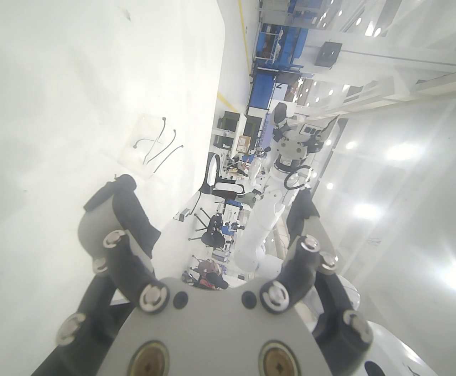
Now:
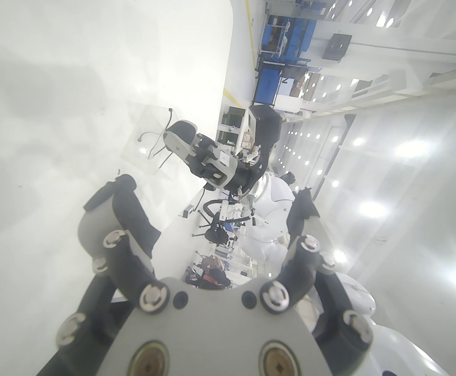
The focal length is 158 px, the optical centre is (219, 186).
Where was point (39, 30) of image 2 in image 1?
[43, 52]
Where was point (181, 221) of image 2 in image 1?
[177, 224]
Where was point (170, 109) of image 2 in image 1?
[164, 118]
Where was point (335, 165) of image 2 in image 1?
[329, 168]
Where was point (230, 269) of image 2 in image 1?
[227, 273]
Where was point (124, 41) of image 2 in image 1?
[120, 57]
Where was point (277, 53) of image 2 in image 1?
[271, 59]
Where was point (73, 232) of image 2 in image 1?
[70, 234]
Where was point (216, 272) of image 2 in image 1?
[213, 276]
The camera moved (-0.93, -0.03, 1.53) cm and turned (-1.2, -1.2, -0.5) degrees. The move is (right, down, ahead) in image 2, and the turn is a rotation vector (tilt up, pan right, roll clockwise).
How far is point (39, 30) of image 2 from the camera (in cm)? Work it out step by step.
Match in image 1: (43, 52)
Lens distortion: small
Corrected for the turn = (43, 52) rotated by (1.2, 1.2, 0.5) degrees = (48, 48)
Shift in y = 48 − 30 = 18 px
Pixels from centre = 48 − 186 = -138 px
Depth = (focal length × move down − pixels from centre × move ahead) / shift = (158 × (-0.03) − (-138) × 1.53) / 18 = (-4.74 − (-211.14)) / 18 = 206.4 / 18 = 11.5 cm
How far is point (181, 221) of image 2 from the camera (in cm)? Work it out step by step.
Match in image 1: (177, 224)
Lens distortion: small
Corrected for the turn = (177, 224) rotated by (1.2, 1.2, 0.5) degrees = (180, 220)
Shift in x = 180 − 181 = -1 px, too small to triangulate
Estimated depth ≈ 248.4 cm
